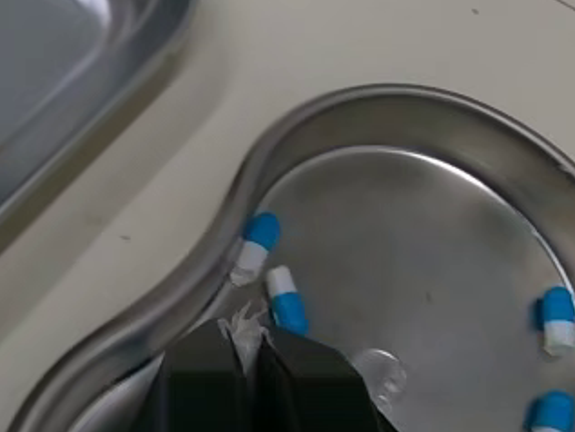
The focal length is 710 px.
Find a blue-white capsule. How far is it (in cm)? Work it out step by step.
Position in the image: (263, 231)
Edges: (235, 285), (271, 214)
Size in the image = √((271 - 235)² + (285 - 214)²) = 80 px
Real size ≈ 2.2 cm
Distance from the camera = focal length · real size / size in the image = 710 · 2.2 / 80 = 19.5 cm
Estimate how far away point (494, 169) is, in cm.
20.8
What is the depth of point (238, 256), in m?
0.177
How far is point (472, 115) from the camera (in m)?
0.202
